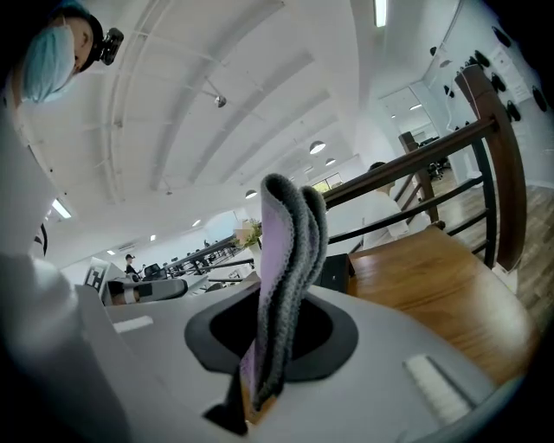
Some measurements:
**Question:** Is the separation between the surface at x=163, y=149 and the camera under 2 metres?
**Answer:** Nope.

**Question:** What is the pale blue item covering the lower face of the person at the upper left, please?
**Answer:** It is a face mask.

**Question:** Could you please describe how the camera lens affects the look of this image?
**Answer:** The image has a wide-angle, fisheye look, with curved lines and dark corners.

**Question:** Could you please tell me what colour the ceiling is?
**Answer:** The ceiling is white.

